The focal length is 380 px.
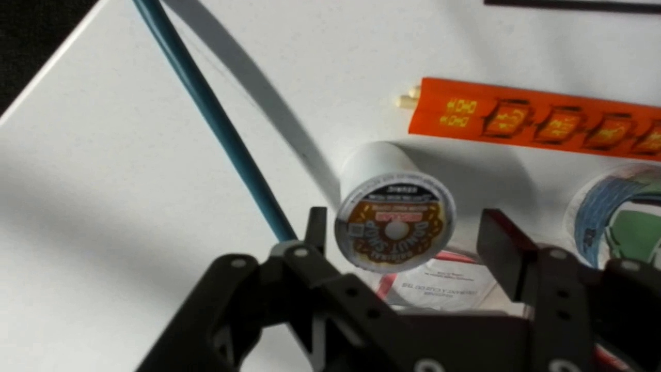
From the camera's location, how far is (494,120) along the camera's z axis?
17.7 cm

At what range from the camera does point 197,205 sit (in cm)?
19.4

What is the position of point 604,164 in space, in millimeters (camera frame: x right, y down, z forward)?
(142, -12, 198)

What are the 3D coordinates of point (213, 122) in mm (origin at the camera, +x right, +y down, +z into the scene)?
(-47, -25, 148)

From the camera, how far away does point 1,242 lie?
19.8cm

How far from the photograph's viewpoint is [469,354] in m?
0.083

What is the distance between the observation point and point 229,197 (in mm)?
193

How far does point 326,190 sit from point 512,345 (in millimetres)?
121

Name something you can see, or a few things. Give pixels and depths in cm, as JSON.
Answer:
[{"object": "coffee pod", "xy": [395, 208], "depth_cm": 15.2}, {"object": "orange chopstick packet", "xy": [541, 117], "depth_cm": 17.6}, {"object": "counter", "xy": [113, 181], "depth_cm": 18.4}]

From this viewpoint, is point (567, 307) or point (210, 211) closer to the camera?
point (567, 307)

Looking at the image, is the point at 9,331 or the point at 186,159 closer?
the point at 186,159

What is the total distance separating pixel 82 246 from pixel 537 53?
0.800ft

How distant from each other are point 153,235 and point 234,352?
0.126 meters

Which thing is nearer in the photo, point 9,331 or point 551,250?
point 551,250

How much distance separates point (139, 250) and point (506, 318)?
18.5 centimetres

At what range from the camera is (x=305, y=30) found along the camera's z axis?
15.5 centimetres

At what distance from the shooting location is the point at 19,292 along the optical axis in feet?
0.708

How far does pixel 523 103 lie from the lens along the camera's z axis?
0.173m
